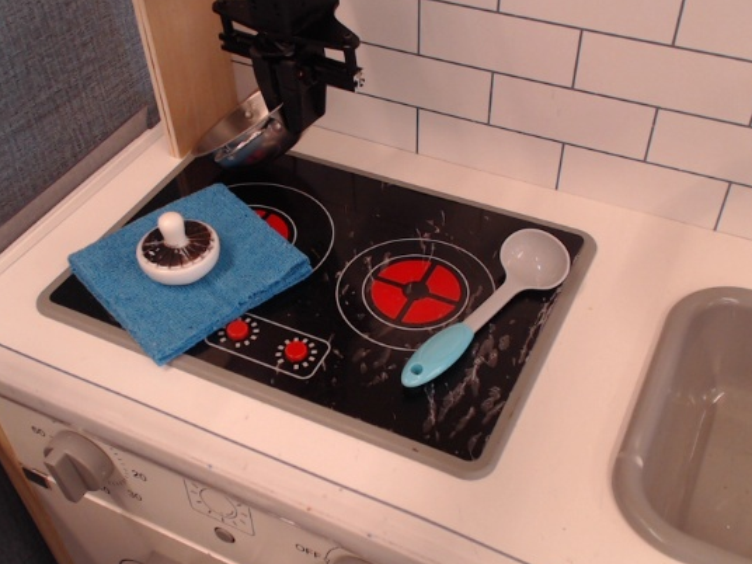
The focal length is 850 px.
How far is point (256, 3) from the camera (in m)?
0.464
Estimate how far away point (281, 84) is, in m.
0.505
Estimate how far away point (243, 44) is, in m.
0.503
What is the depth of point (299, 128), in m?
0.508
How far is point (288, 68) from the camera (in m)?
0.477
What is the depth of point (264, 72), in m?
0.492
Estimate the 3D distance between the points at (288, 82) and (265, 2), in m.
0.045
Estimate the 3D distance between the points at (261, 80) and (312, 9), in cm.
5.3
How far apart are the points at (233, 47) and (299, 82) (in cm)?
6.0
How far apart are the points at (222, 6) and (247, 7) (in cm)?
1.6
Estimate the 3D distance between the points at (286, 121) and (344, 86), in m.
0.063
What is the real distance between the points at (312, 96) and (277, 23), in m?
0.054
